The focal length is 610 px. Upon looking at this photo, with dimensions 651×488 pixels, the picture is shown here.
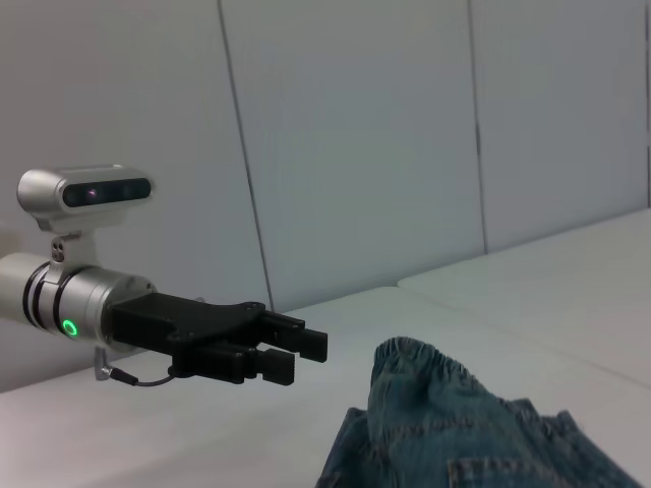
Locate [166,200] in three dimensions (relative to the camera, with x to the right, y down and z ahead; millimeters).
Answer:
(-220, -60, 823)

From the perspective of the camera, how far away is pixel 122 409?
0.679 m

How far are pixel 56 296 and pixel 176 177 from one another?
38.4cm

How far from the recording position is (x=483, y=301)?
826mm

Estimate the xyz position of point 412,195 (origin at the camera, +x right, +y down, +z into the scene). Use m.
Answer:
(0.127, -0.079, 0.970)

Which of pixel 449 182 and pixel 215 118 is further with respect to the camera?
pixel 449 182

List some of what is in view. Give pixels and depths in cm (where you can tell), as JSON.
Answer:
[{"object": "green light", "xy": [70, 327], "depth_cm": 45.6}, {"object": "gathered waistband", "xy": [417, 360]}, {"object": "white wall panels", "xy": [356, 153], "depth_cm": 91.4}]

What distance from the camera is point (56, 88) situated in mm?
740

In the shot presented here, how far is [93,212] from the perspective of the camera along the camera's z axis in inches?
18.61

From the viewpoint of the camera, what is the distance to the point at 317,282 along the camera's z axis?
3.082 ft

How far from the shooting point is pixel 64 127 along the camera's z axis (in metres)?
0.754

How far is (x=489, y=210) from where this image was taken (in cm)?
103.5

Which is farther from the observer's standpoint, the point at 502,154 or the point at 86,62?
the point at 502,154

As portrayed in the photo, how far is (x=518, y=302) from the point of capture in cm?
80.3

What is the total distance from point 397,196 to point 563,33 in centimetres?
38.5

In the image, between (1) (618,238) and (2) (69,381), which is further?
(1) (618,238)

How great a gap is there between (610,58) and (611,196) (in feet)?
0.799

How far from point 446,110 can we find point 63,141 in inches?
21.56
